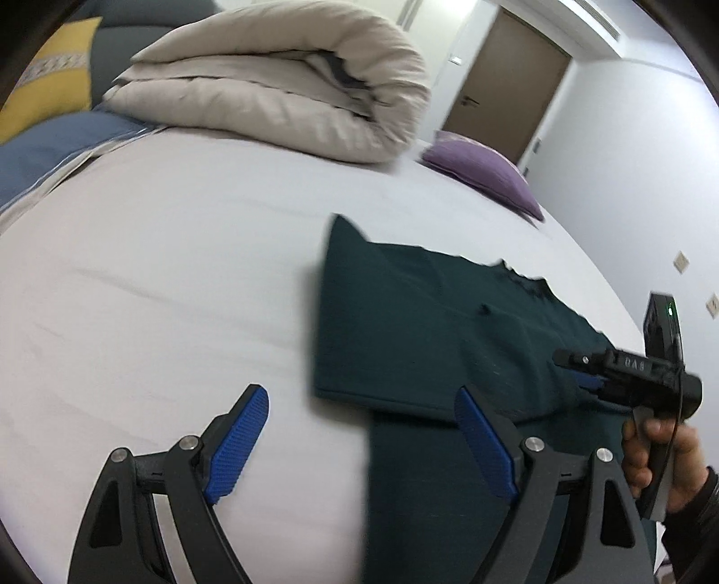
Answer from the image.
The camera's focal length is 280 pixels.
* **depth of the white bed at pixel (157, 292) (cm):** 17
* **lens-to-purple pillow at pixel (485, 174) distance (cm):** 63
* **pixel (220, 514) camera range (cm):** 10
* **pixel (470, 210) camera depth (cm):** 52
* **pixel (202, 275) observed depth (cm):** 19
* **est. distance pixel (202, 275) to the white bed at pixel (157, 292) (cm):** 4
